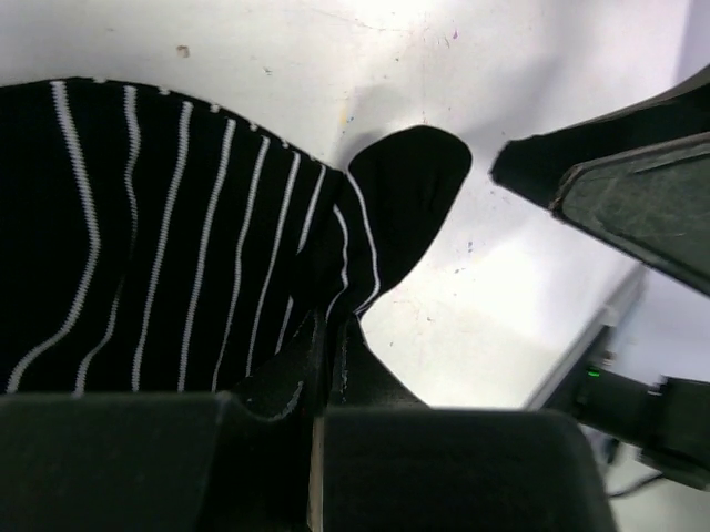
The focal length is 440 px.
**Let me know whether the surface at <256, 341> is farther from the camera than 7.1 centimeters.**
yes

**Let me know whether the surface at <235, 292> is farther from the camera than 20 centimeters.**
no

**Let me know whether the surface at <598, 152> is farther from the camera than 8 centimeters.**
yes

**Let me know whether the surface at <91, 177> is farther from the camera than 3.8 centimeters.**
yes

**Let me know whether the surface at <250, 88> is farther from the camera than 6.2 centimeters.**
yes

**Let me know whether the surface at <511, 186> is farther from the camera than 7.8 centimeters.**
yes

